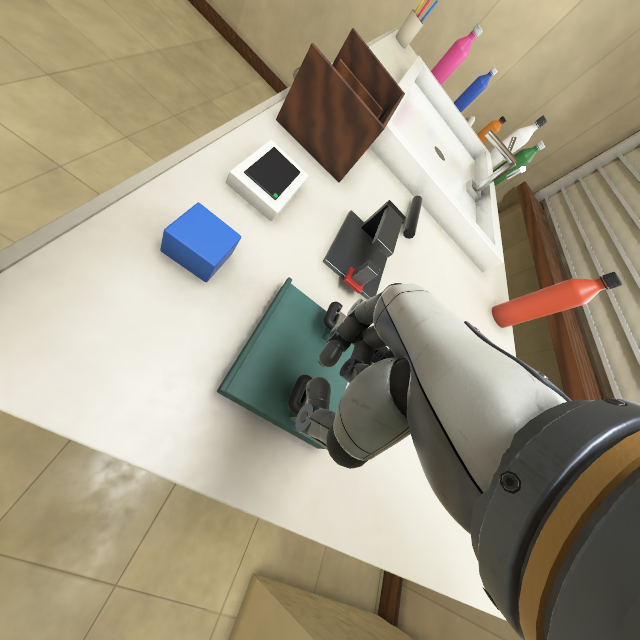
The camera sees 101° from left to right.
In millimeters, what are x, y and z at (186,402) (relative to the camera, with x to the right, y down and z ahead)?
(-111, 69, 218)

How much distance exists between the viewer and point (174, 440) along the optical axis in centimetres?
20.5

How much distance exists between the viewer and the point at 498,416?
0.210 ft

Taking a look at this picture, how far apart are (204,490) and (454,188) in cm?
97.8

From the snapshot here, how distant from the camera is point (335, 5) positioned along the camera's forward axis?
1.568m

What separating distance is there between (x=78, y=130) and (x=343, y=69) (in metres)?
1.219

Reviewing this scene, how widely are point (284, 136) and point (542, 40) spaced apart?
6.611ft

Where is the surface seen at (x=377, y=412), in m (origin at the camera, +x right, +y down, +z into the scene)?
(0.021, 0.034, 0.096)

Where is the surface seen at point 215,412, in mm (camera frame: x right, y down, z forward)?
(-91, 81, 228)

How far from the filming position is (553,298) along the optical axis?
56.1 cm

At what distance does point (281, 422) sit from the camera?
0.786 feet

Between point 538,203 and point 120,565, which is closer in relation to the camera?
point 120,565

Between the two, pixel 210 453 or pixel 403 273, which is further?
pixel 403 273

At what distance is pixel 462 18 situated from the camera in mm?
1448

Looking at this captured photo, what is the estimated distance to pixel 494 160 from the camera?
112.5 cm

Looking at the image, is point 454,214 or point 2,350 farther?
point 454,214

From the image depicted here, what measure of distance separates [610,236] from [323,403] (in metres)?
1.870

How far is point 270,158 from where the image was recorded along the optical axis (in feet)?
1.143

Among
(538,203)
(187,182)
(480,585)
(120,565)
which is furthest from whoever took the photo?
(538,203)

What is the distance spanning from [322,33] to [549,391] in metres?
2.458

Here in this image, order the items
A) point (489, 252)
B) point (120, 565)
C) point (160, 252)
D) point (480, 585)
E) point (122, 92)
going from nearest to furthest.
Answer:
point (160, 252)
point (480, 585)
point (489, 252)
point (120, 565)
point (122, 92)

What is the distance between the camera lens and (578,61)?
1426 millimetres

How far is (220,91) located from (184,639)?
2.522 metres
